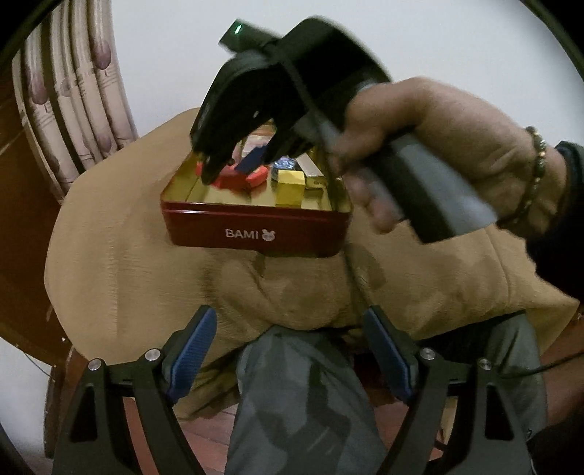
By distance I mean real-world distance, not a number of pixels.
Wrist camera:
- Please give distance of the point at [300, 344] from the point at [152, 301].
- That's roughly 15.3 centimetres.
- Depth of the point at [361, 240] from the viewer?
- Roughly 24.3 centimetres.
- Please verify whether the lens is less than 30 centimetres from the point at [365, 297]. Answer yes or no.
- Yes.
